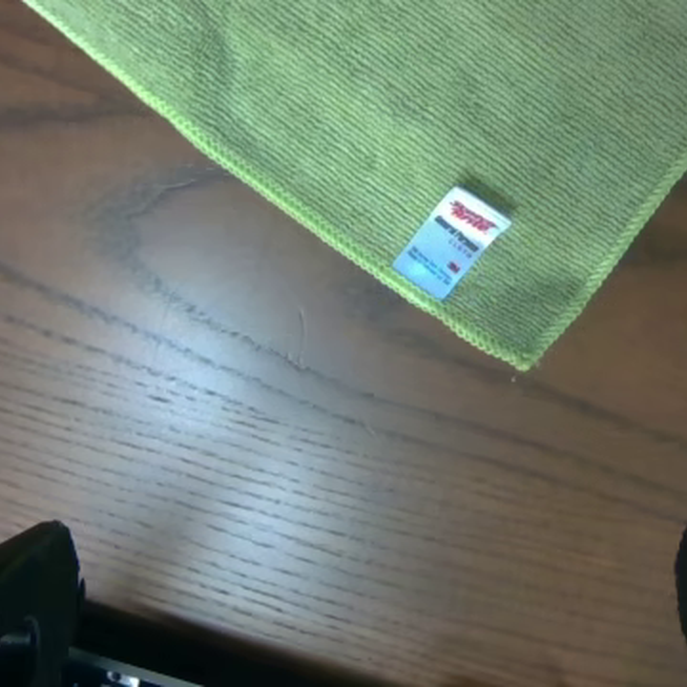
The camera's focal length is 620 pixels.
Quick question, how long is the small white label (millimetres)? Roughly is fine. 35 millimetres
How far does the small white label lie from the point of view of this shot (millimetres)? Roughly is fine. 206 millimetres
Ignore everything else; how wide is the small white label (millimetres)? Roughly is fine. 22 millimetres
